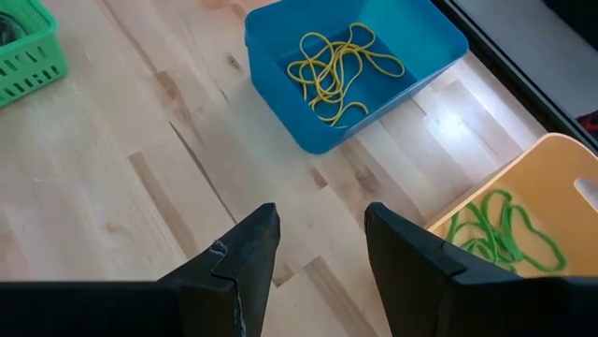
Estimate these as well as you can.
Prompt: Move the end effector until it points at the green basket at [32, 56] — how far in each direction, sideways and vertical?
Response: It needs 0.208 m to the left and 0.053 m up.

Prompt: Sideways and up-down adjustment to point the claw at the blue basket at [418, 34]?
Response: You'd go 0.116 m to the right and 0.073 m up.

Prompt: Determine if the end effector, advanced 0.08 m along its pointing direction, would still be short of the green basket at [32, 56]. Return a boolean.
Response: true

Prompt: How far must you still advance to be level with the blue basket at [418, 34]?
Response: 0.251 m in the pointing direction.

